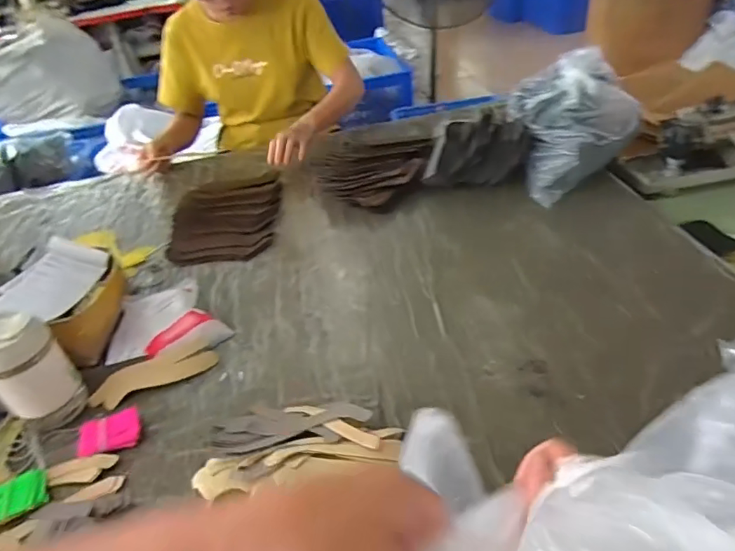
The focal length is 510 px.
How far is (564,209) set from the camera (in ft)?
2.887

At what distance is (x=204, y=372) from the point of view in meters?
0.712

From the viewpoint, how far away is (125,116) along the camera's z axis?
1.667 metres

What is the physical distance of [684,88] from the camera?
1195 millimetres

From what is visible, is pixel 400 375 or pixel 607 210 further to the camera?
pixel 607 210

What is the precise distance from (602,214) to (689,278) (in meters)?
0.197

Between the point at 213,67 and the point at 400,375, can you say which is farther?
the point at 213,67

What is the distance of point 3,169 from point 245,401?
1343 millimetres

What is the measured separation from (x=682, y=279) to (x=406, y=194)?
1.578ft

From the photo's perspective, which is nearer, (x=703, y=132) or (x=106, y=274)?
(x=106, y=274)

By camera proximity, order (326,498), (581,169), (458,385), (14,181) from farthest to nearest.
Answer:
(14,181) → (581,169) → (458,385) → (326,498)

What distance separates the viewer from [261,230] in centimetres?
97.1

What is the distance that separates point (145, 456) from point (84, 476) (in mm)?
68

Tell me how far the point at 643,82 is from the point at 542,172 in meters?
0.573

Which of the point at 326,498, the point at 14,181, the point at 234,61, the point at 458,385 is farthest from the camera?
the point at 14,181

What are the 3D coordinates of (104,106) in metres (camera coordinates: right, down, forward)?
(-1.235, -0.793, 2.377)

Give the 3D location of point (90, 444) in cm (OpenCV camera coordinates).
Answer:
(-33.5, 20.5, 61.2)

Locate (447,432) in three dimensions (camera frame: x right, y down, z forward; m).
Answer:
(0.068, 0.134, 0.431)

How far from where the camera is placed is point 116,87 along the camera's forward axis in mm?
2454

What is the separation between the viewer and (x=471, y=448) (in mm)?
563

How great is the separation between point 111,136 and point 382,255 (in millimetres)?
1202

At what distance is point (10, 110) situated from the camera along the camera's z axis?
7.054 feet

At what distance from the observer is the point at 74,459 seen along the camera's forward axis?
0.603 m
